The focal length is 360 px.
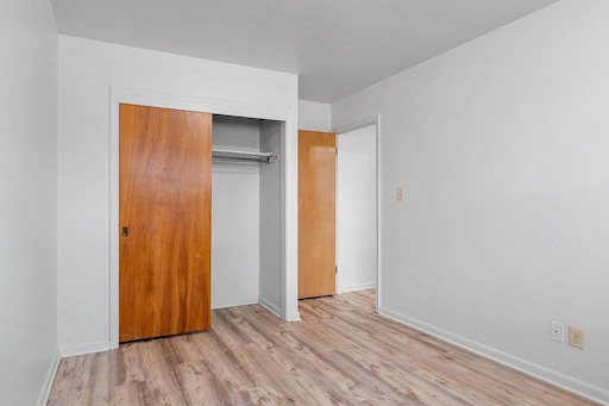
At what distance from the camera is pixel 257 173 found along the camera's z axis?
4.14 m

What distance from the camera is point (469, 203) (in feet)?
9.85

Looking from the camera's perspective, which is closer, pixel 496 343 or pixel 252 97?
pixel 496 343

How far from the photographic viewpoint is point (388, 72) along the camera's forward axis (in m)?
3.67

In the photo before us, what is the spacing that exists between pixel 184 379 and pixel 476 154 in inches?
106

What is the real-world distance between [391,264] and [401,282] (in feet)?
0.68

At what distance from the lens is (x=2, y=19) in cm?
128

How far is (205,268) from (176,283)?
275mm

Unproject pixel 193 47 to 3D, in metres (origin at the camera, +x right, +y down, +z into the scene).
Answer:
(-0.91, -1.27, 2.95)

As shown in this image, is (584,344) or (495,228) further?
(495,228)

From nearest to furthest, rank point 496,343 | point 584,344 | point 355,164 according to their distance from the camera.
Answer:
point 584,344 → point 496,343 → point 355,164

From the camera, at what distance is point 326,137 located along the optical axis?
452 cm

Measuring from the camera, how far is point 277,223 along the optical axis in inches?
146

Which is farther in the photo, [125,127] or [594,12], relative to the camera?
[125,127]

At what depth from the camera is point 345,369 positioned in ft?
8.19

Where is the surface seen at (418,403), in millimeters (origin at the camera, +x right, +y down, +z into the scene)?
(642, 1142, 2094)

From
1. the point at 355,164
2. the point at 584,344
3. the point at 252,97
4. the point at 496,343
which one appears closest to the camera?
the point at 584,344

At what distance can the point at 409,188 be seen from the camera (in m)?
3.55

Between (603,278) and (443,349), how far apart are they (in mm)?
1184

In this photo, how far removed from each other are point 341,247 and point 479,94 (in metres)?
2.41

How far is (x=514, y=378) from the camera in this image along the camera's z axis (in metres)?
2.48

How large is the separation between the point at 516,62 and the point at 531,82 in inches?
7.7

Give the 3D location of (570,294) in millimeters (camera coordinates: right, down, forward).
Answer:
(1639, 573, 2381)
